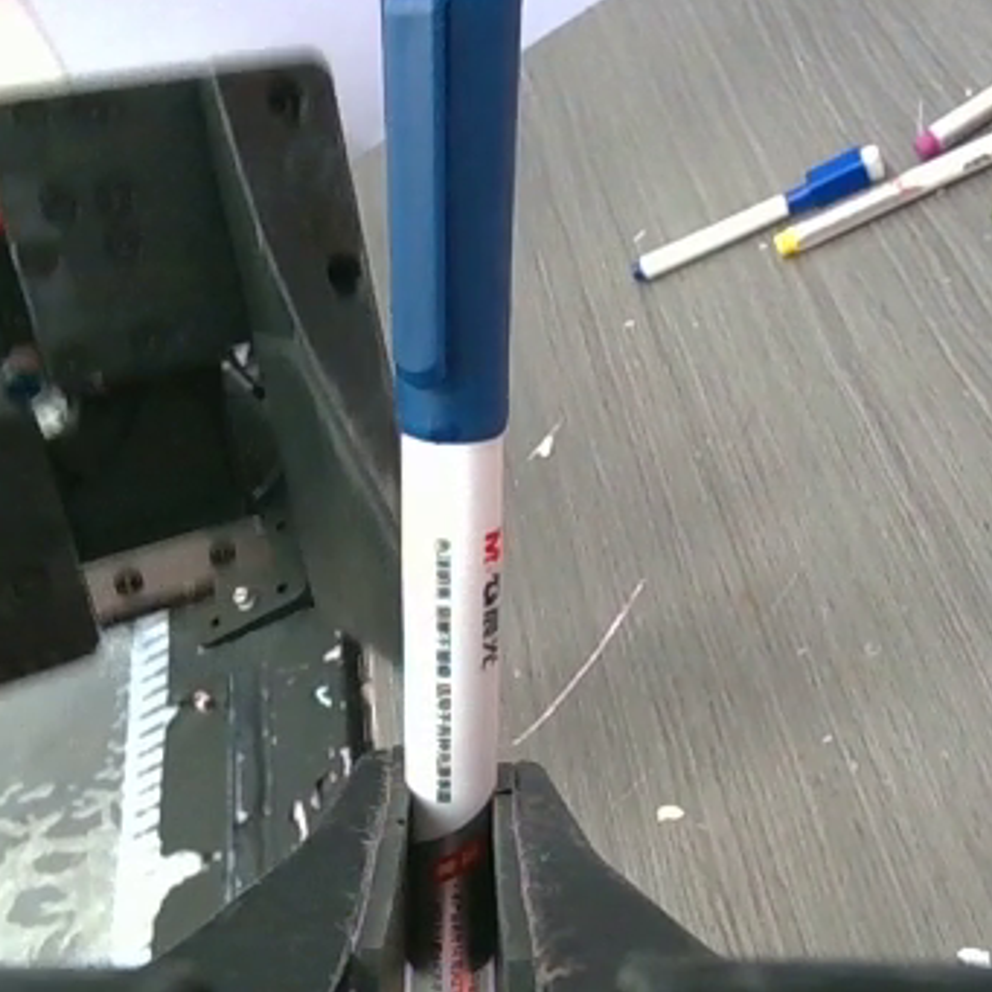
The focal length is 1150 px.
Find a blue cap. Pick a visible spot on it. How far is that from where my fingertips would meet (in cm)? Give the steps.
Where the fingertips would meet: pixel (453, 781), depth: about 14.9 cm
Blue cap: pixel (449, 4), depth: about 8.8 cm
Forward = object depth - fingertip depth = 8.8 - 14.9 = -6.1 cm
Right of the fingertips: about 0.1 cm
Down from the fingertips: about -6.8 cm
Distance = sqrt(forward^2 + right^2 + down^2) = sqrt((-6.1)^2 + 0.1^2 + (-6.8)^2) = 9.1 cm
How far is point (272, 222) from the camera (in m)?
0.193
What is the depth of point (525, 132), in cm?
63.6
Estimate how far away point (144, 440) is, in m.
0.225
